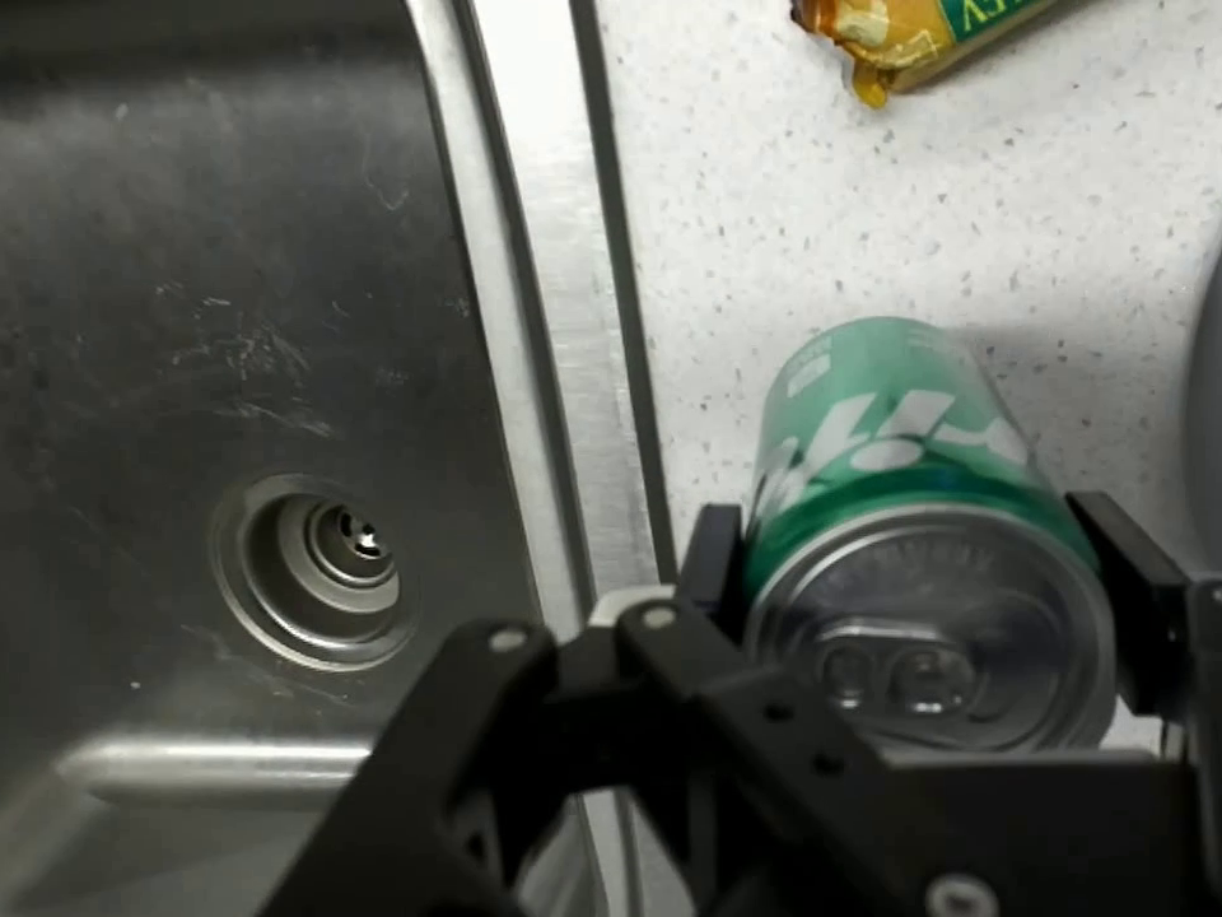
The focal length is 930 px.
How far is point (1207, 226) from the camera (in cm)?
24.4
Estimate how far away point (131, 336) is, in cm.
44.8
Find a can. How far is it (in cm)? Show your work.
Location: (922, 583)
Edge pixels: (747, 536), (1082, 532)
Size in the image = √((1082 − 747)² + (536 − 532)²) = 335 px
True size ≈ 5.0 cm
Distance = focal length × true size / size in the image = 930 × 5.0 / 335 = 13.9 cm
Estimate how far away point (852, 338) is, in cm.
19.9
